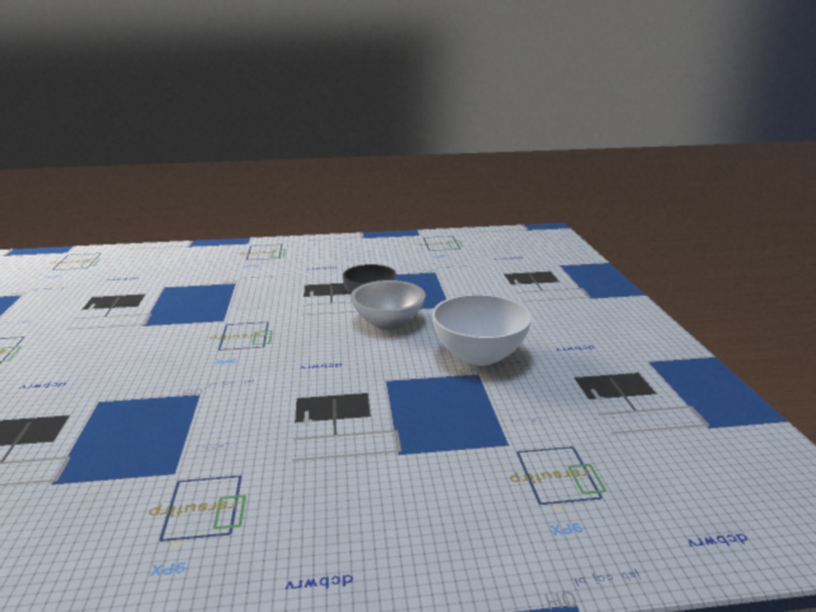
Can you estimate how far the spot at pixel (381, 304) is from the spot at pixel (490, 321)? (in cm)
15 centimeters
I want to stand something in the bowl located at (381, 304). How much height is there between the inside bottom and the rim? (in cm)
3 centimeters
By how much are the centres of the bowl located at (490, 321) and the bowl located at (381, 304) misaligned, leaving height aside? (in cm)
13 centimeters
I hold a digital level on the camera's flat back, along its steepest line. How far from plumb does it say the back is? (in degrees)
25 degrees
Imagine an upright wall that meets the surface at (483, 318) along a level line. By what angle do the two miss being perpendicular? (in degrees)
59 degrees
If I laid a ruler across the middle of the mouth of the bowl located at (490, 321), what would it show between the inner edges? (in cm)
10 centimeters
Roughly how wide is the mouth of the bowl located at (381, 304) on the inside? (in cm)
8 centimeters
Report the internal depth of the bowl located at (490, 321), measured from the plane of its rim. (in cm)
5 centimeters
